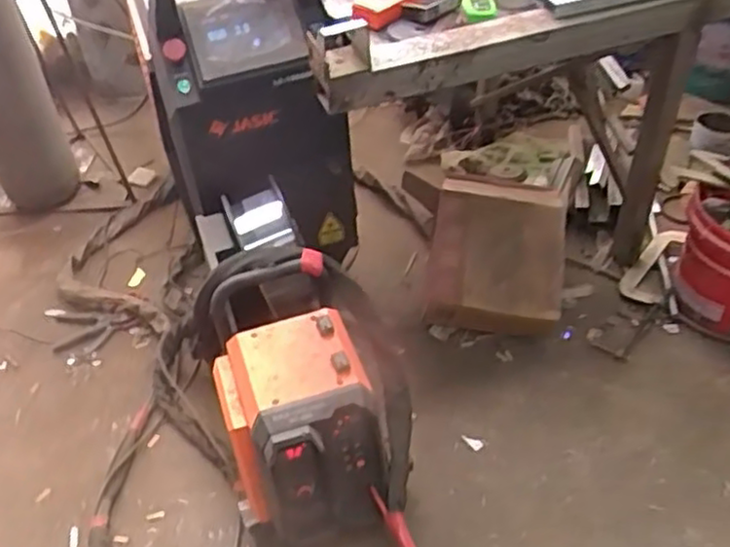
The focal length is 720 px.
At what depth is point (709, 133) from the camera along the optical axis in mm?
2413

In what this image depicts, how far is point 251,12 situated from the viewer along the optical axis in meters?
1.471

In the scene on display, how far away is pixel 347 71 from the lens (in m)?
1.070

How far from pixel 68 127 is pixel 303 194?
129.3 cm

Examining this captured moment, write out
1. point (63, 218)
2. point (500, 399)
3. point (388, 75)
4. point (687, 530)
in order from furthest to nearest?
point (63, 218) → point (500, 399) → point (687, 530) → point (388, 75)

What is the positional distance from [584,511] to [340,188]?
0.835 metres

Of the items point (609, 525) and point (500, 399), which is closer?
point (609, 525)

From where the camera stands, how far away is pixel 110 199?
7.345 ft

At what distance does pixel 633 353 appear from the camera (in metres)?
1.695

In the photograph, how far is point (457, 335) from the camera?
5.604ft

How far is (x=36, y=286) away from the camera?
1.907m

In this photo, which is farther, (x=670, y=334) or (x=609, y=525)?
(x=670, y=334)

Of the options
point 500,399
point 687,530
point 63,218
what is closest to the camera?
point 687,530

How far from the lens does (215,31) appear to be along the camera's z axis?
1.423 meters

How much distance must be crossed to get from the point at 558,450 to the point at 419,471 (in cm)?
29.7

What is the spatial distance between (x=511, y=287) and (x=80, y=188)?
55.95 inches

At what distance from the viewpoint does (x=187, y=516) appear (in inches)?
53.97

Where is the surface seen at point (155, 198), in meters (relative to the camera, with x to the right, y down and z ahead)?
(-0.667, -0.239, 2.239)

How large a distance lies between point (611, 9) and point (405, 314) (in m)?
0.815

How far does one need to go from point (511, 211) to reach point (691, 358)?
1.701ft

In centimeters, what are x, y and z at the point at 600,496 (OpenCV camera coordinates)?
(45.4, 43.6, 142.7)

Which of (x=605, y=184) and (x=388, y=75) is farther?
(x=605, y=184)

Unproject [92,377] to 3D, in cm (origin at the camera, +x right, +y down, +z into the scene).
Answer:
(-64.9, 24.7, 165.4)
